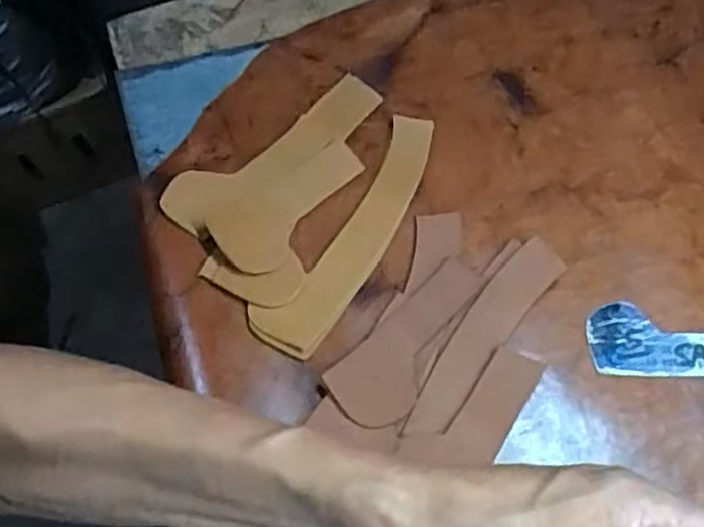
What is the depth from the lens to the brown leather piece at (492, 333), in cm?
51.0
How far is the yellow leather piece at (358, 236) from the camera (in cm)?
55.6
